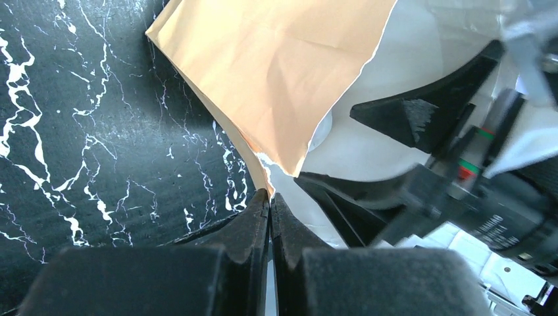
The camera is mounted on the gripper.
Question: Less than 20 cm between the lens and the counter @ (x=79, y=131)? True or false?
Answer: False

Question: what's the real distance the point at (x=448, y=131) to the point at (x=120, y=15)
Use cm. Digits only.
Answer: 32.5

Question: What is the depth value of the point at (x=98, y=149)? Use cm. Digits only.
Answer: 31.8

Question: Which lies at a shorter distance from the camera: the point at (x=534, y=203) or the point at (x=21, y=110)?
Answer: point at (x=534, y=203)

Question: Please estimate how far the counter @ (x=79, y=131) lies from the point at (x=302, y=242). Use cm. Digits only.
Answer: 31.4

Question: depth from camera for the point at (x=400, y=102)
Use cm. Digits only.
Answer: 22.6

